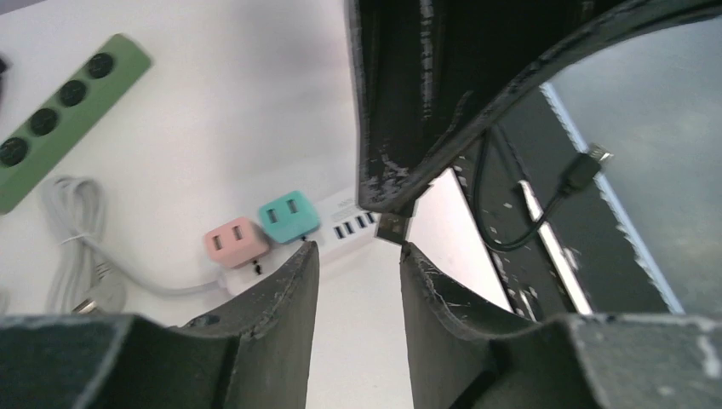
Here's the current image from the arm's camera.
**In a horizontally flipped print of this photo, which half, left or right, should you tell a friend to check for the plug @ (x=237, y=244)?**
right

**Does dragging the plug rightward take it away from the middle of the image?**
no

